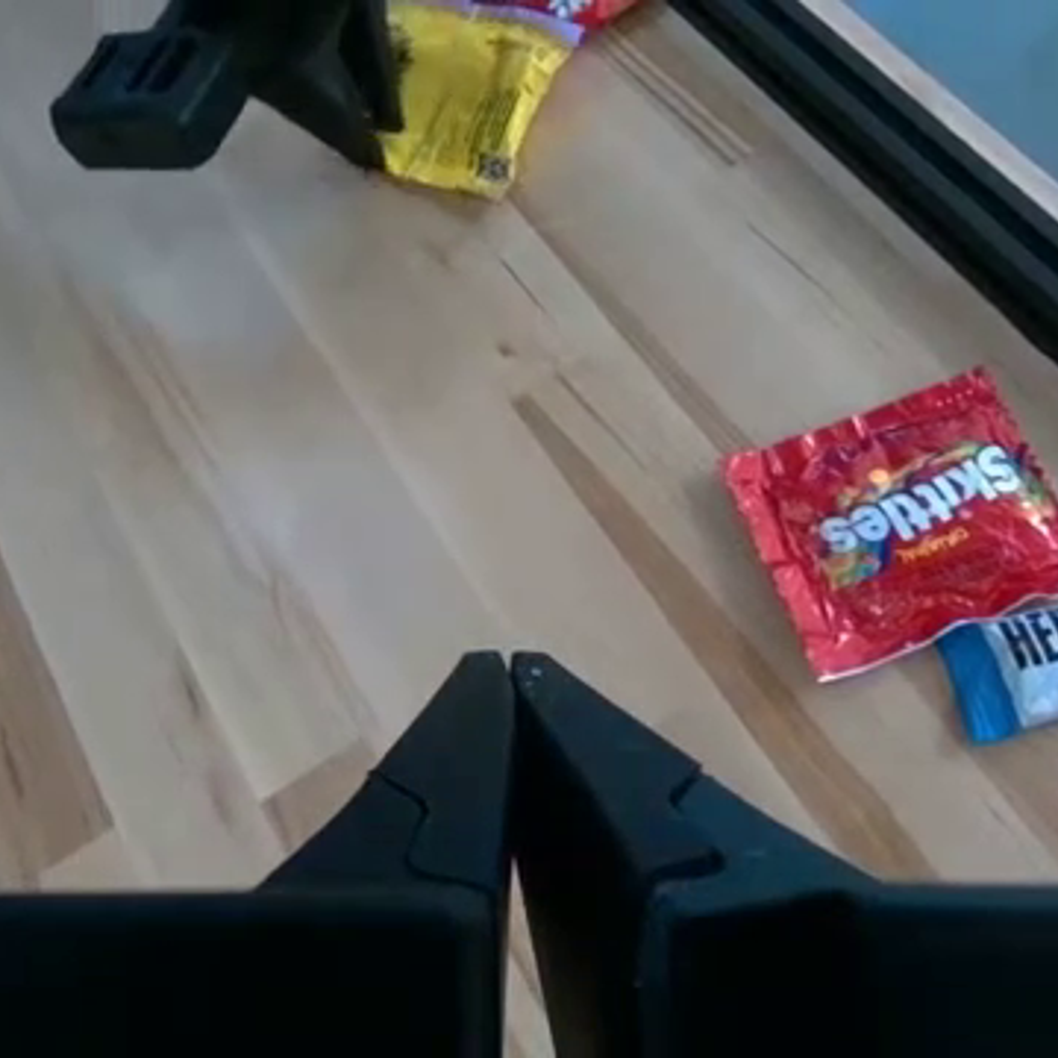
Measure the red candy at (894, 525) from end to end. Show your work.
Actual size ≈ 8.0 cm
Endpoints: (774, 571), (1041, 471)
Size in pixels = √((1041 − 774)² + (571 − 471)²) = 285 px
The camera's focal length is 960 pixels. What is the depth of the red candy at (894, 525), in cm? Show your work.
Depth = focal length × actual size ÷ size in pixels = 960 × 8.0 ÷ 285 = 26.9 cm
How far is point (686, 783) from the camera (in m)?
0.073
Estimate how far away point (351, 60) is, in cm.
33.1
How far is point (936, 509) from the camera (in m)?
0.268
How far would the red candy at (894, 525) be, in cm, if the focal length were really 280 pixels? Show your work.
Depth = focal length × actual size ÷ size in pixels = 280 × 8.0 ÷ 285 = 7.9 cm
